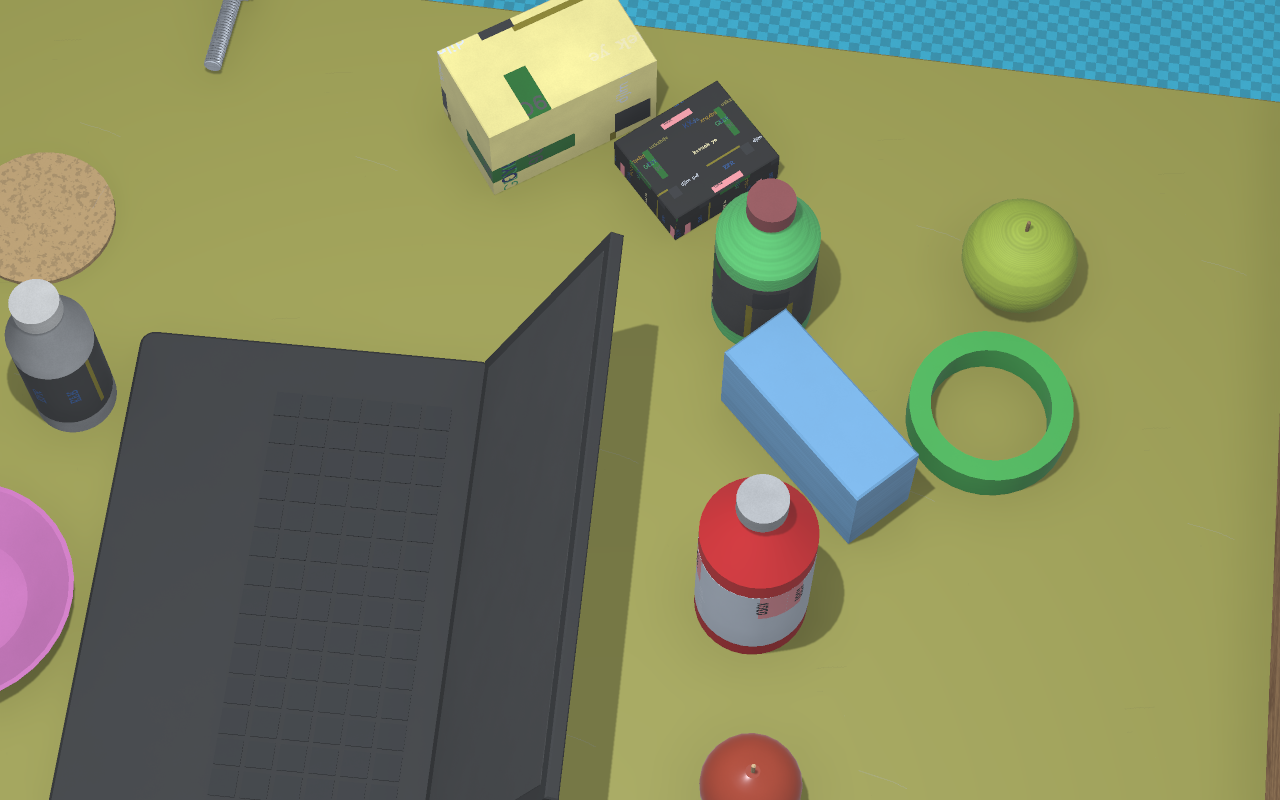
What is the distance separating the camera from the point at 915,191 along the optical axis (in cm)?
172.8

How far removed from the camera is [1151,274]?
1.703 metres

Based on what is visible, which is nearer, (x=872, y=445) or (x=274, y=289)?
(x=872, y=445)

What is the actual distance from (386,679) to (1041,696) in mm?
395

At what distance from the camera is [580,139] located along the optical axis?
67.71 inches

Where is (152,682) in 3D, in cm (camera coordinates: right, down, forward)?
(-29.2, 16.9, 157.0)

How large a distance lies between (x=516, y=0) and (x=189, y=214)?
1002 mm

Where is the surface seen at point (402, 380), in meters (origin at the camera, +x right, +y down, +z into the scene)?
(-0.150, -0.012, 1.655)

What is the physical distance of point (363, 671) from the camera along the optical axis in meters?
1.572

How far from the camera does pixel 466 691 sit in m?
1.518

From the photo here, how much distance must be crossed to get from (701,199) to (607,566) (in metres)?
0.251

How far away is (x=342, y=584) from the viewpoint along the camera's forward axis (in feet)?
5.235

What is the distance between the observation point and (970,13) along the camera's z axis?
265.9 cm

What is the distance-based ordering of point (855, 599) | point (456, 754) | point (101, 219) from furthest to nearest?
point (101, 219)
point (855, 599)
point (456, 754)

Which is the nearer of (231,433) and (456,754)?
(456,754)

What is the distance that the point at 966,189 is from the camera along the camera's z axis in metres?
1.729

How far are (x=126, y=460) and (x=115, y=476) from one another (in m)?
0.012

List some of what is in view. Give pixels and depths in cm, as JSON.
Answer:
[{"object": "bottle", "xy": [755, 564], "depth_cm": 148.1}, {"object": "bolt", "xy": [221, 34], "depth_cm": 175.4}]
